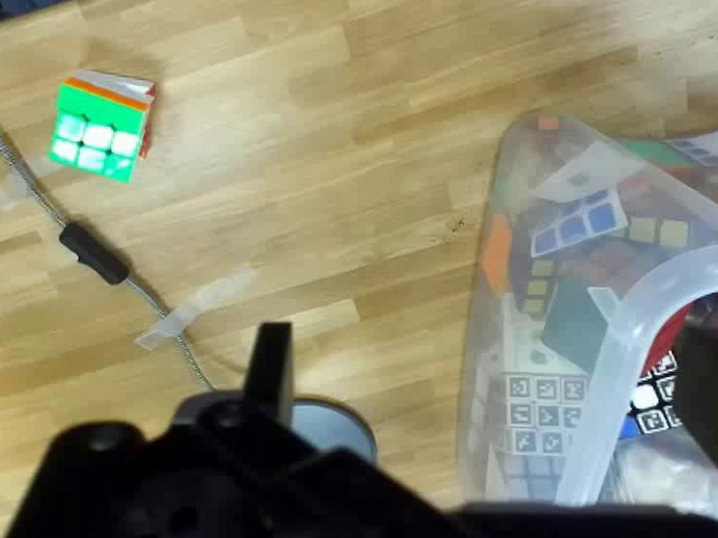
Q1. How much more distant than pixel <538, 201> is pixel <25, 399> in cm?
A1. 16.5

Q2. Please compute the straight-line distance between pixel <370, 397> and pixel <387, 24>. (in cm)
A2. 34.7

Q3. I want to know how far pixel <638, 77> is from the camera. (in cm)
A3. 54.6

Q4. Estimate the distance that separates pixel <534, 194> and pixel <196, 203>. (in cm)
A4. 26.3

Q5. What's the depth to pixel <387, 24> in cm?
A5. 51.1

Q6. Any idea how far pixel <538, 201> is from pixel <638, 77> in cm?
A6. 15.0

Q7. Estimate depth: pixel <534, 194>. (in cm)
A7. 49.0

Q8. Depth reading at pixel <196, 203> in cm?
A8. 56.7

